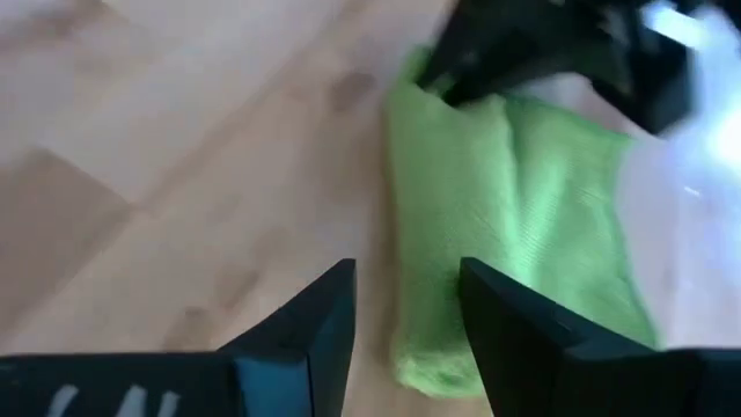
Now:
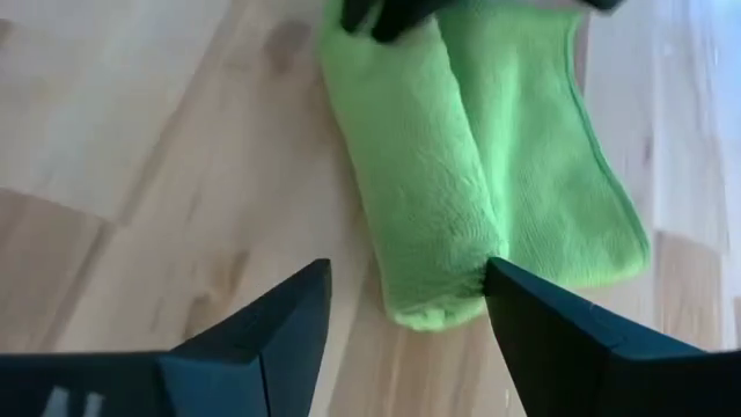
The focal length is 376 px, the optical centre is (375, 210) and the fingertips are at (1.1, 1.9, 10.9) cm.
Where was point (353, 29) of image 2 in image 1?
[425, 86]
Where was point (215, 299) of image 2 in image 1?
[213, 317]
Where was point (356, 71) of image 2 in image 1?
[422, 121]
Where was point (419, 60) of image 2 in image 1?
[483, 131]
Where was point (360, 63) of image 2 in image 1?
[428, 115]
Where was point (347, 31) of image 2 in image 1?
[420, 87]
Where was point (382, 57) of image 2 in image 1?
[449, 116]
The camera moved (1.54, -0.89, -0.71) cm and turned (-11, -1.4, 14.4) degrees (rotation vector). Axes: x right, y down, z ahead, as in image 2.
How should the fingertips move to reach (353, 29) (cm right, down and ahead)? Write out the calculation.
In image 1: (425, 86)
Lens distortion: small
Corrected for the turn = (425, 86) rotated by (11, 1.4, -14.4) degrees = (394, -11)
Disparity in x = 394 − 353 = 41 px
Pixels from centre = 394 − 375 = 19 px
Depth = (focal length × move right − pixels from centre × move ahead) ÷ disparity = (376 × 1.54 − 19 × (-0.71)) ÷ 41 = (579.04 − (-13.49)) ÷ 41 = 592.53 ÷ 41 = 14.5 cm
Right of the camera = (x − centre x) × depth ÷ focal length = (353 − 375) × 14.5 ÷ 376 = -0.8 cm
Down from the camera = (y − centre y) × depth ÷ focal length = (29 − 210) × 14.5 ÷ 376 = -7.0 cm
Offset = (right, down, depth) − fingertips = (-0.8, -7.0, 14.5) − (1.1, 1.9, 10.9) = (-1.9, -8.9, 3.6) cm
Between the fingers? no
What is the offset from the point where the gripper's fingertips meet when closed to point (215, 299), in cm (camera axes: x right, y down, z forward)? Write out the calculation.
In image 1: (213, 317)
Lens distortion: small
Corrected for the turn = (213, 317) rotated by (11, 1.4, -14.4) degrees = (252, 276)
Disparity in x = 252 − 215 = 37 px
Pixels from centre = 252 − 375 = -123 px
Depth = (focal length × move right − pixels from centre × move ahead) ÷ disparity = (376 × 1.54 − (-123) × (-0.71)) ÷ 37 = (579.04 − 87.33) ÷ 37 = 491.71 ÷ 37 = 13.3 cm
Right of the camera = (x − centre x) × depth ÷ focal length = (215 − 375) × 13.3 ÷ 376 = -5.7 cm
Down from the camera = (y − centre y) × depth ÷ focal length = (299 − 210) × 13.3 ÷ 376 = 3.1 cm
Offset = (right, down, depth) − fingertips = (-5.7, 3.1, 13.3) − (1.1, 1.9, 10.9) = (-6.8, 1.2, 2.4) cm
Between the fingers? no
